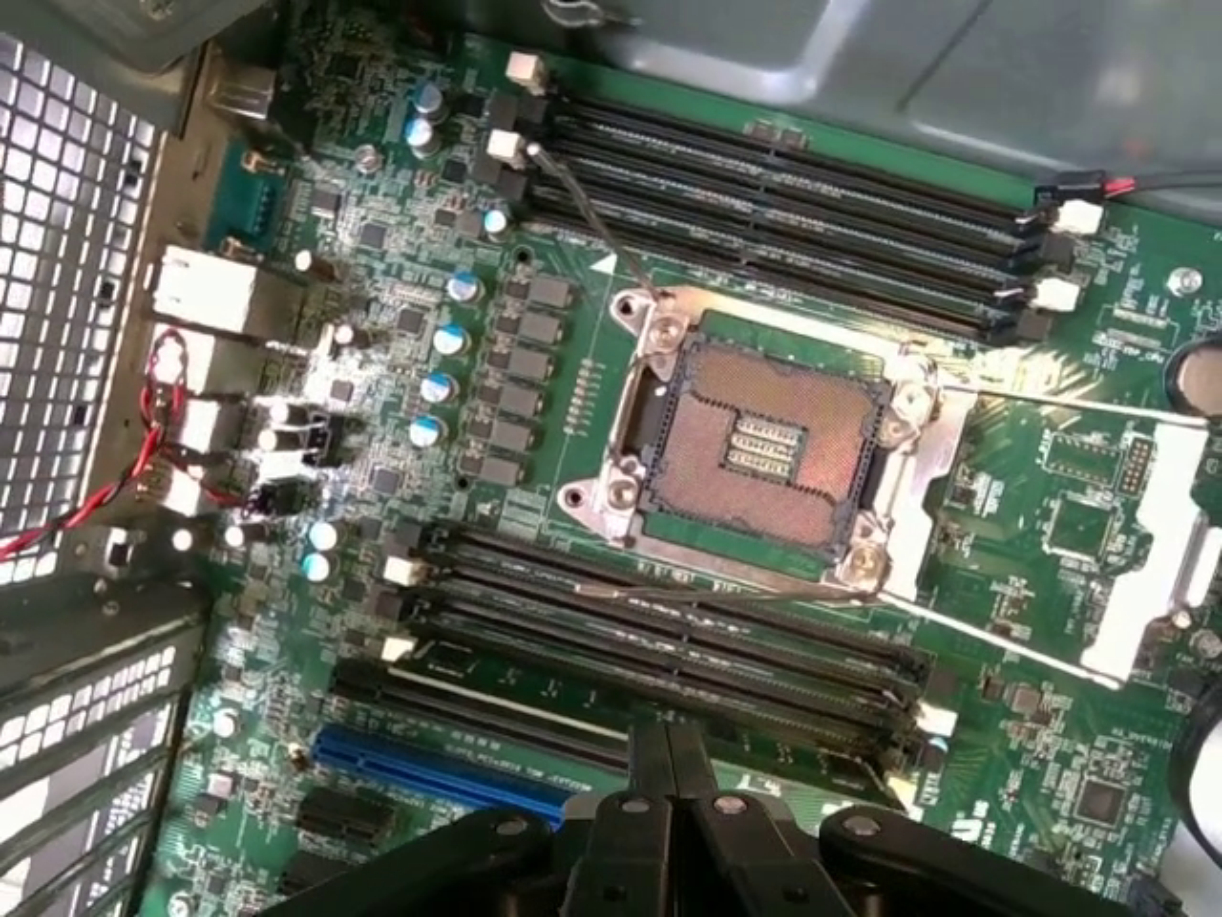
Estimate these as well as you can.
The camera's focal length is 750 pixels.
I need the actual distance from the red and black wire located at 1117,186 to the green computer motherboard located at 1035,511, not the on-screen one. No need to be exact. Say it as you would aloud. eighty-eight millimetres
